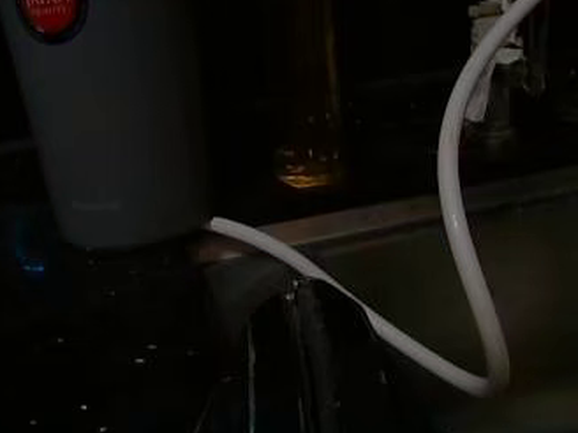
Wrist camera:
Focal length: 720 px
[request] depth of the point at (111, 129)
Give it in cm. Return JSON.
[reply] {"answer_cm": 42.2}
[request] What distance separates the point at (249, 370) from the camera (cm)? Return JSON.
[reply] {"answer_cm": 8.2}
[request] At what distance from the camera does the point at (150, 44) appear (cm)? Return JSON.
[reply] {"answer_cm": 41.2}
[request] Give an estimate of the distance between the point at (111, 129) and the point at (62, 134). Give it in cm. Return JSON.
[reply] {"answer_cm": 3.2}
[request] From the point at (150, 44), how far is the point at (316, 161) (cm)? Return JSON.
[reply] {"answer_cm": 17.0}
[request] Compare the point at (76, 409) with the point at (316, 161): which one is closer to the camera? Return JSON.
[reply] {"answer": "point at (76, 409)"}
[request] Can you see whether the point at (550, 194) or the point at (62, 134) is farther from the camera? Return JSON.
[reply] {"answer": "point at (550, 194)"}
